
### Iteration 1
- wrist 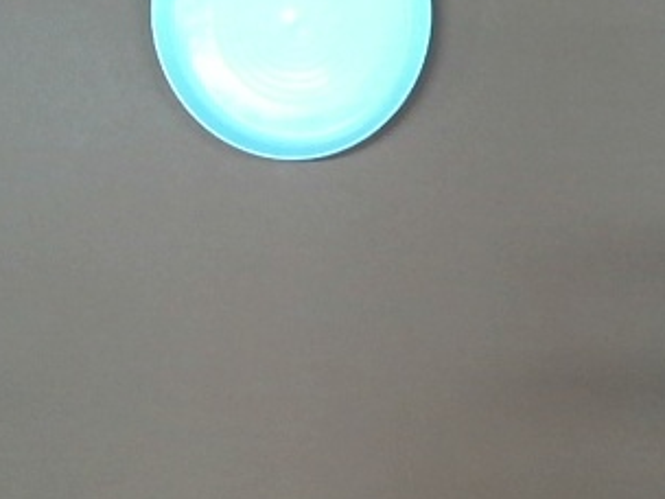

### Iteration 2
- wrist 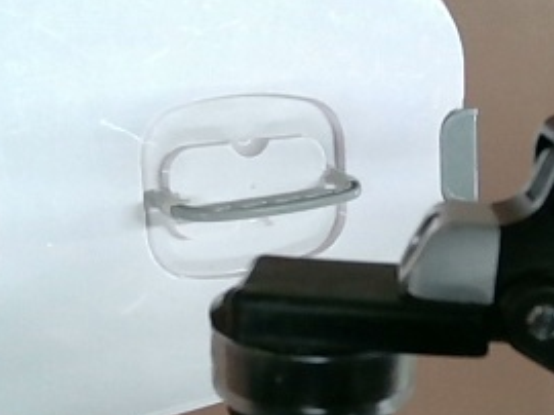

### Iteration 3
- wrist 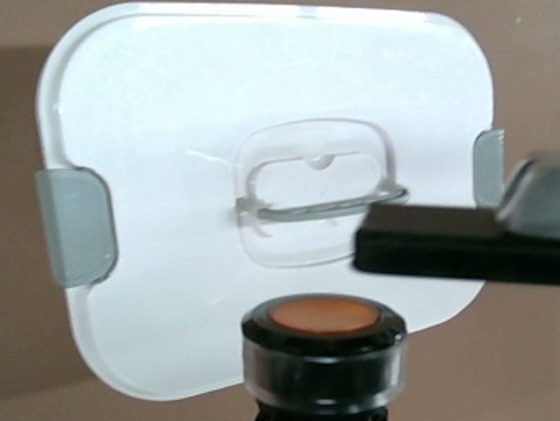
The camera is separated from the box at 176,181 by 0.384 m.
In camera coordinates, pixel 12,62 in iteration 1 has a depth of 0.622 m.
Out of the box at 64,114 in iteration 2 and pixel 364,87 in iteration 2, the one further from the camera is pixel 364,87 in iteration 2.
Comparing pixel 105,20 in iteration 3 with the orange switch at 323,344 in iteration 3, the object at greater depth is pixel 105,20 in iteration 3.
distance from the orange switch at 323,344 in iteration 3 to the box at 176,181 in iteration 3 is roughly 0.275 m
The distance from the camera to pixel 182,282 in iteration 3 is 0.391 m.
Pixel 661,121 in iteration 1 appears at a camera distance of 0.566 m.
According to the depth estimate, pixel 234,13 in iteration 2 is 0.422 m from the camera.
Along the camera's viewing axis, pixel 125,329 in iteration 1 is 0.634 m out.
